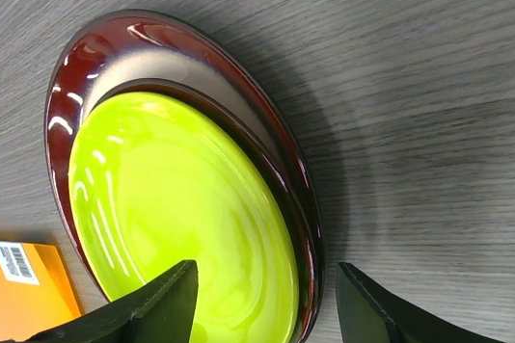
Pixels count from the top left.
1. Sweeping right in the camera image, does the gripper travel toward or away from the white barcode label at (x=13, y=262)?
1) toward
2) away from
2)
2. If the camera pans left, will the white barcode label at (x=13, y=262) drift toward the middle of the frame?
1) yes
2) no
1)
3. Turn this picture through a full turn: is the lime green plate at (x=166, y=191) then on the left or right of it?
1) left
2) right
1)
